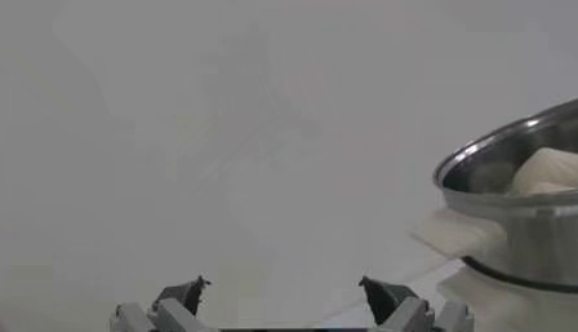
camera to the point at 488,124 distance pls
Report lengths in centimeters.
71.0
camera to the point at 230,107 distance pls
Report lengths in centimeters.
63.6
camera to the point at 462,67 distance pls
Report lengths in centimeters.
69.0
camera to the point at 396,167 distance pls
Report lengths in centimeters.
69.4
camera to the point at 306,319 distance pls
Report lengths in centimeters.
69.5
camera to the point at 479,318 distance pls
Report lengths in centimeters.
34.7
